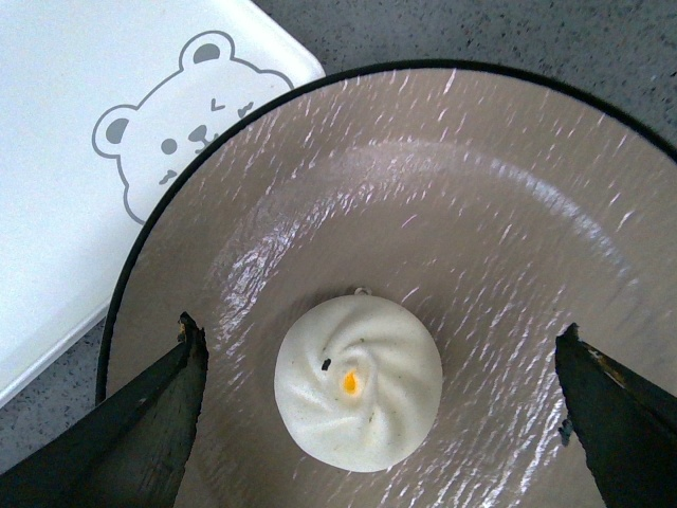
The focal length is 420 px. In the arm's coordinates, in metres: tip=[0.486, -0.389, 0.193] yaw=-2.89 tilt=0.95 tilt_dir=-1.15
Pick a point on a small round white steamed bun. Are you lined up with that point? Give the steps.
Small round white steamed bun: at (358, 369)
Where the gripper would land if lowered vertically: (387, 369)
Gap right in the image ≈ -0.008 m
Gap up in the image ≈ 0.000 m
Image right, in the arm's axes = (cos(yaw), sin(yaw)) = (cos(-2.89), sin(-2.89)) = (-0.969, -0.249)
Image up, in the arm's axes = (-sin(yaw), cos(yaw)) = (0.249, -0.969)
Move = gap right · image right + gap up · image up = -0.008 · (-0.969, -0.249) + 0.000 · (0.249, -0.969) = (0.008, 0.002) m
Goal = tip + move = (0.486, -0.389) + (0.008, 0.002) = (0.494, -0.387) m
Distance to move = √(0.008² + 0.002²) = 0.008 m
Lined up (within 0.02 m)? 0.008 < 0.02, so yes
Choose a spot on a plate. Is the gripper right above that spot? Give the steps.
Plate: at (499, 203)
Where the gripper would land if lowered vertically: (387, 369)
Gap right in the image ≈ 0.043 m
Gap up in the image ≈ 0.063 m
Image right, in the arm's axes = (cos(yaw), sin(yaw)) = (cos(-2.89), sin(-2.89)) = (-0.969, -0.249)
Image up, in the arm's axes = (-sin(yaw), cos(yaw)) = (0.249, -0.969)
Move = gap right · image right + gap up · image up = 0.043 · (-0.969, -0.249) + 0.063 · (0.249, -0.969) = (-0.026, -0.072) m
Goal = tip + move = (0.486, -0.389) + (-0.026, -0.072) = (0.460, -0.461) m
Distance to move = √((-0.026)² + (-0.072)²) = 0.077 m
Lined up (within 0.02 m)? 0.077 ≥ 0.02, so no
